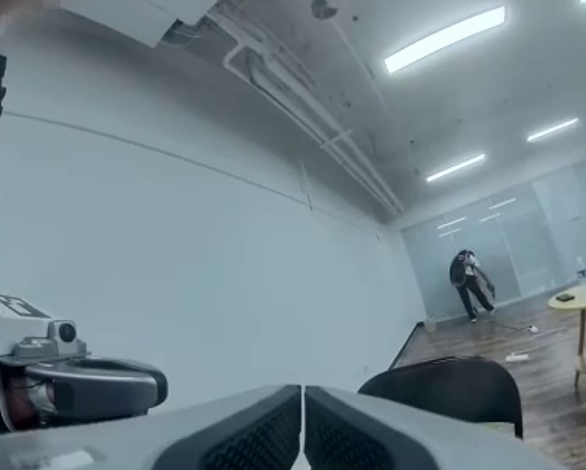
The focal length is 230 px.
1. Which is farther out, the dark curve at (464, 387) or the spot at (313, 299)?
spot at (313, 299)
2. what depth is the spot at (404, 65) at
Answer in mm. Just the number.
1596
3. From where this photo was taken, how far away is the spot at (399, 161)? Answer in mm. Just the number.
4397
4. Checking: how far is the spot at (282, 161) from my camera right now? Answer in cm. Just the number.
218.0
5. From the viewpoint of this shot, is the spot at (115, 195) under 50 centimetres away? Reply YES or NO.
NO
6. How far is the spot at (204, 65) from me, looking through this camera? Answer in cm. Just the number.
176.6
